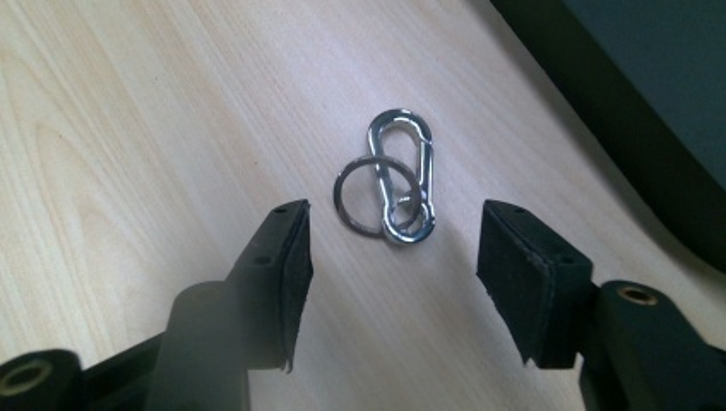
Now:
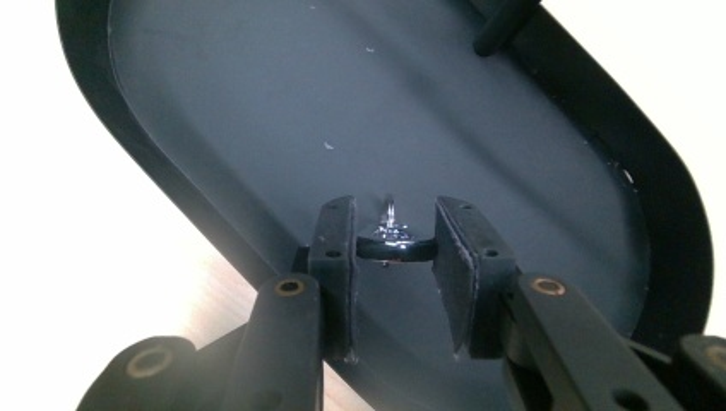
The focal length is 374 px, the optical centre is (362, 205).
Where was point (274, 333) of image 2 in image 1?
on the gripper
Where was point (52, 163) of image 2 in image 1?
out of view
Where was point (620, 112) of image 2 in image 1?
out of view
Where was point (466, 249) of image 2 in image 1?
on the gripper
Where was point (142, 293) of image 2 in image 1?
[382, 62]
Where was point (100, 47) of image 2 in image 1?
out of view
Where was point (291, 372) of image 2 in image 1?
on the gripper
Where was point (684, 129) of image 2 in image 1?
out of view
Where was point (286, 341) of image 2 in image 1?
on the gripper
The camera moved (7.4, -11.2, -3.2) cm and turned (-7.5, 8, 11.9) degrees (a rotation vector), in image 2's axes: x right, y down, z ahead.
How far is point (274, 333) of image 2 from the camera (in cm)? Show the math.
Match in image 1: it moves with the camera, so can't triangulate
Depth ≈ 6.0 cm
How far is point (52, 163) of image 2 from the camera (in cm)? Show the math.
Match in image 1: out of view, so can't triangulate
Depth ≈ 16.7 cm
